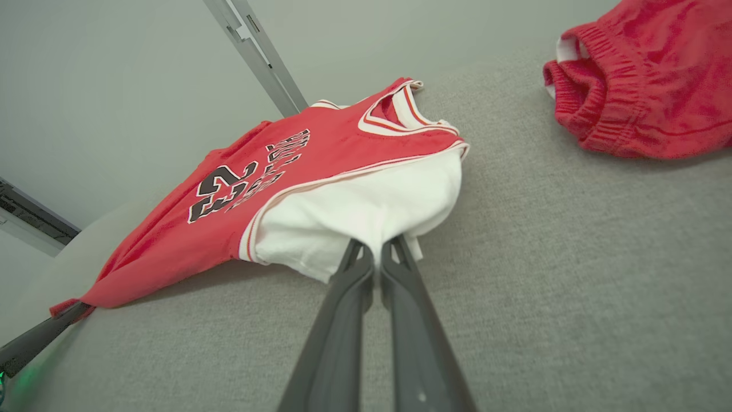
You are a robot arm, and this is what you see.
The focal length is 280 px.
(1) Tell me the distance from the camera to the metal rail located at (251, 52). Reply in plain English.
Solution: I'd say 25.0 inches.
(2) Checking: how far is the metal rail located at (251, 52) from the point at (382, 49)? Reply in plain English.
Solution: Approximately 11.6 inches.
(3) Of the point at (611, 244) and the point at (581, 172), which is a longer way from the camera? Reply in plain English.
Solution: Looks like the point at (581, 172).
